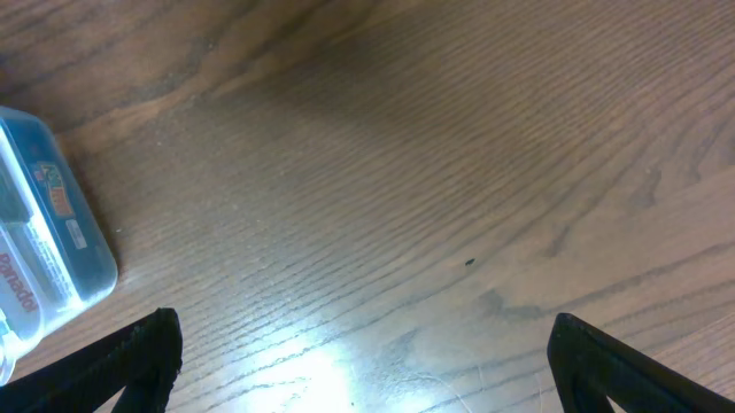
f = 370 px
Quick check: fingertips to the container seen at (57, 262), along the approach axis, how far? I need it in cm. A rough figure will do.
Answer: 8 cm
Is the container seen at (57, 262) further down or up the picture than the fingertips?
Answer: up
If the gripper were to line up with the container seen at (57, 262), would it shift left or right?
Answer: left
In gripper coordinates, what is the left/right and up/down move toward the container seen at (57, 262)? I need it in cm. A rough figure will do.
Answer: left by 15 cm and down by 3 cm
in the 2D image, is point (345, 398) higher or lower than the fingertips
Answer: lower
